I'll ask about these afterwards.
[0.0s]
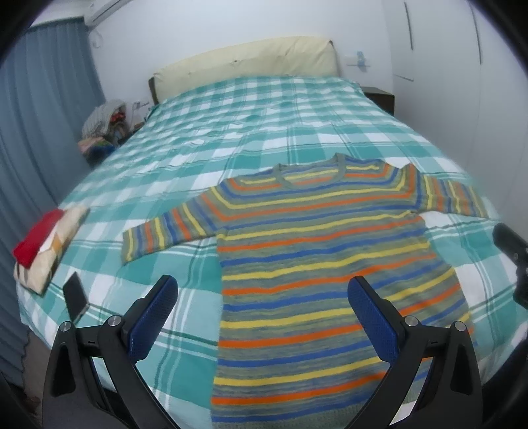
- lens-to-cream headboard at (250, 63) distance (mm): 1267
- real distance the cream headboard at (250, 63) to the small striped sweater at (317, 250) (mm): 1614
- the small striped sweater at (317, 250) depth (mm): 302
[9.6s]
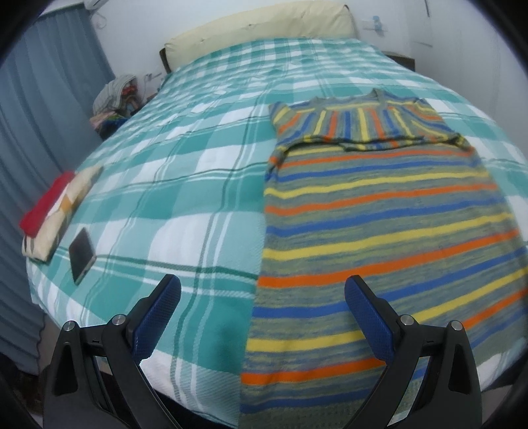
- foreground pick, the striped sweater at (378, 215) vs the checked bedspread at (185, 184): striped sweater
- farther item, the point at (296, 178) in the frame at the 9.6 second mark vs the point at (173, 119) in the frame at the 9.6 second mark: point at (173, 119) in the frame at the 9.6 second mark
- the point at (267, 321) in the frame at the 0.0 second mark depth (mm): 236
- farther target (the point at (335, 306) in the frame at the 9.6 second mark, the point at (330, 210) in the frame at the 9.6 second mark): point at (330, 210) in the frame at the 9.6 second mark
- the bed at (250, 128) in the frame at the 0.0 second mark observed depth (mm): 785
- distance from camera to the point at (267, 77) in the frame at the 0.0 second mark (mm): 1285
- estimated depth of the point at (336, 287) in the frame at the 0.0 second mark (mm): 252
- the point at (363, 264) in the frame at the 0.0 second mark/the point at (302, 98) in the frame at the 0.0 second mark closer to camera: point at (363, 264) in the frame at the 0.0 second mark
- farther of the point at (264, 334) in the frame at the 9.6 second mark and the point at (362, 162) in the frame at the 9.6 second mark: point at (362, 162) in the frame at the 9.6 second mark
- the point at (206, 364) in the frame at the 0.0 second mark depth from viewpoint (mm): 199
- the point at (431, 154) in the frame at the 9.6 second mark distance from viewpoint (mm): 210
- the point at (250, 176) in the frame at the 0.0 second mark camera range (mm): 487
